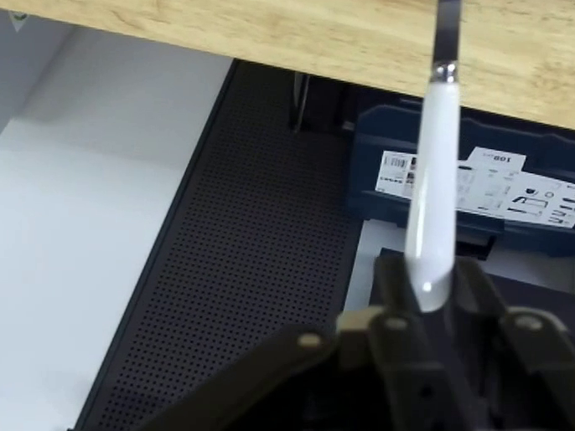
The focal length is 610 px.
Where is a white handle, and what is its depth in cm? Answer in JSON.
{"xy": [430, 224], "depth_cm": 15.5}
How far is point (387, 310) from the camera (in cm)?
13.5
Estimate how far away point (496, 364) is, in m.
0.127
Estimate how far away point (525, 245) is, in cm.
96.6
